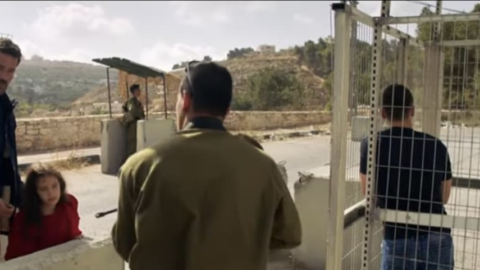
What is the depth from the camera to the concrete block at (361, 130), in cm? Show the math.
Edges: (359, 115), (359, 141)
Actual span across the line of sight ~ 14.4 cm
Span in pixels = 141 - 115 = 26 px
Focal length ~ 550 px
Distance from the camera = focal length * actual span / span in pixels = 550 * 14.4 / 26 = 304.6 cm
